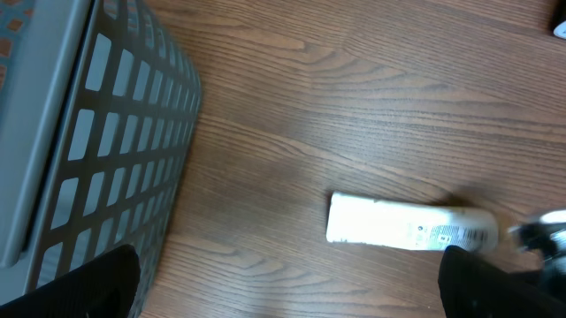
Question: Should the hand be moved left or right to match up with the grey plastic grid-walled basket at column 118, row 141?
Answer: left

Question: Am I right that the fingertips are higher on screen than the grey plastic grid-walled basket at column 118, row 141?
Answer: no

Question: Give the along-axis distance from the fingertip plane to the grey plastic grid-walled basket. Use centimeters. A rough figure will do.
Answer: 9 cm

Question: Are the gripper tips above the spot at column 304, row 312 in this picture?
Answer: yes

